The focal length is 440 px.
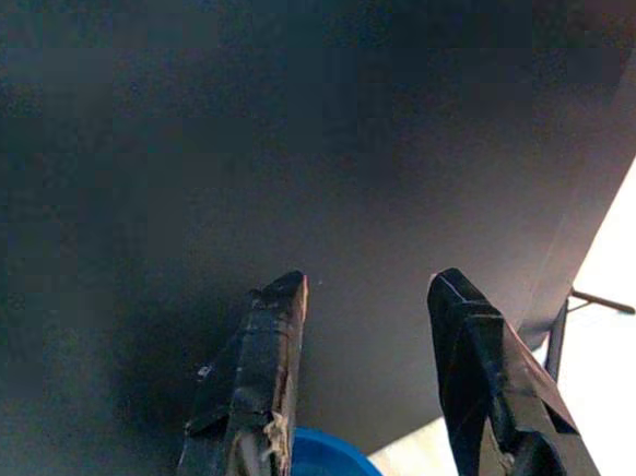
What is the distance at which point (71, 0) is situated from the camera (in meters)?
0.212

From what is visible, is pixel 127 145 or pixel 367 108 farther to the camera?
pixel 367 108

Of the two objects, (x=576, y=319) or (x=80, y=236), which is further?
(x=576, y=319)

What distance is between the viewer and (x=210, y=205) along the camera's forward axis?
315 millimetres

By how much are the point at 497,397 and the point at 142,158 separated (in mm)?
258

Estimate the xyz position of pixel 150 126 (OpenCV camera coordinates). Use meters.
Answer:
(-0.100, -0.067, 0.264)

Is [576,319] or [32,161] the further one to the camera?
[576,319]

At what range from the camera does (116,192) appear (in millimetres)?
278

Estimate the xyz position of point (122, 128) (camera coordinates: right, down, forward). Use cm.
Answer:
(-11.3, -6.4, 25.8)

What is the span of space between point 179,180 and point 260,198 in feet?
0.202

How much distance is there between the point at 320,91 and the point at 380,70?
49 mm

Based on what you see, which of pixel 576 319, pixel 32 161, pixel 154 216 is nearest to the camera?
pixel 32 161

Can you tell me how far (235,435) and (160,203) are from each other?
0.847 ft

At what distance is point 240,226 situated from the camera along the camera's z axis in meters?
0.338

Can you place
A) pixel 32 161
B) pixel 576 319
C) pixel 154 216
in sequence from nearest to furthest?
pixel 32 161, pixel 154 216, pixel 576 319

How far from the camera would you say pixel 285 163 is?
1.061 feet

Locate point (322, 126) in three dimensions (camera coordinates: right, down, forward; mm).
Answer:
(4, -81, 319)

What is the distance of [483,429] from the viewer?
69 mm

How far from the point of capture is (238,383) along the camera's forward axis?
6.8 cm

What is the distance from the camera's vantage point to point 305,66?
0.286 meters

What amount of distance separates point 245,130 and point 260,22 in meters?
0.067

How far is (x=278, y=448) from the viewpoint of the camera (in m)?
0.067

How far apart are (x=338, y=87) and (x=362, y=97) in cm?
2.3
